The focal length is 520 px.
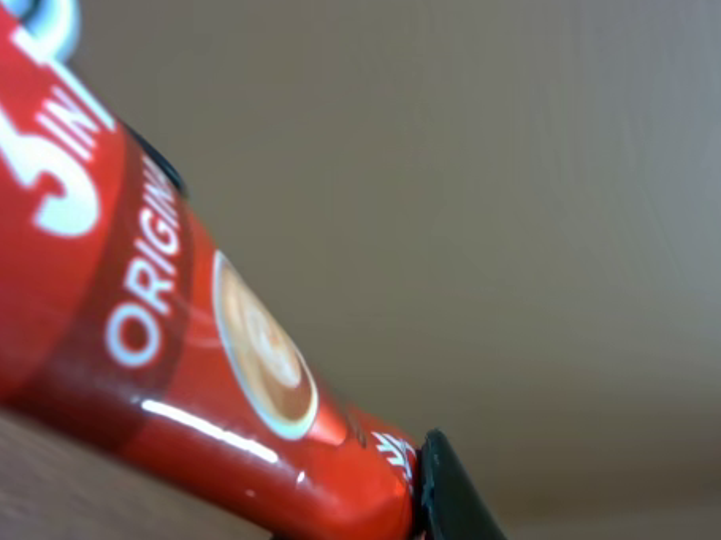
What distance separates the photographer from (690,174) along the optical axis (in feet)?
0.83

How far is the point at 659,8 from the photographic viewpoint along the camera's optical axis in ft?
0.63

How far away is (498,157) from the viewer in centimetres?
25.0

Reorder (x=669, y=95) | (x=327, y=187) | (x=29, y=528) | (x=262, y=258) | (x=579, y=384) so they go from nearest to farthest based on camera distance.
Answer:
(x=29, y=528) < (x=669, y=95) < (x=327, y=187) < (x=262, y=258) < (x=579, y=384)

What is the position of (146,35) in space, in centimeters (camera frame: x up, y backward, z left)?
(9.6, -21.3, 8.7)

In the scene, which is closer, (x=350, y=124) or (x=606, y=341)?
(x=350, y=124)

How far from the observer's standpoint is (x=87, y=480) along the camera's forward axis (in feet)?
0.73

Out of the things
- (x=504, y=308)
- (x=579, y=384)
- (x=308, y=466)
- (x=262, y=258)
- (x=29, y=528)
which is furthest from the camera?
(x=579, y=384)

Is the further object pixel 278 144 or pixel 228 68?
pixel 278 144

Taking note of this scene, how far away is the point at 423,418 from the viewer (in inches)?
18.76

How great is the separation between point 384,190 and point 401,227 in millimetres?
29

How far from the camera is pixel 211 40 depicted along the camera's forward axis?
0.699 ft

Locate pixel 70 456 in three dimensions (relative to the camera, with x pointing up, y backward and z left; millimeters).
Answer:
(-77, -218, 119)

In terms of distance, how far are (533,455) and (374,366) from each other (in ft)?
0.81

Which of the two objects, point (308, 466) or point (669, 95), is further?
point (669, 95)

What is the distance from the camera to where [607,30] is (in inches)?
7.88

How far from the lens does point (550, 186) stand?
10.36 inches

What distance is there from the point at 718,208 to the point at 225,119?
263 mm

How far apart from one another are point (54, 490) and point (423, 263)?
0.692 feet

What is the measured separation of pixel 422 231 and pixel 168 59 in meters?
0.15

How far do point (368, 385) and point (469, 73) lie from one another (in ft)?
0.93

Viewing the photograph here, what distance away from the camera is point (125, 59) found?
22.1cm

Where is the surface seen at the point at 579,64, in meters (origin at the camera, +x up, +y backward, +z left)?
(0.088, -0.212, -0.093)
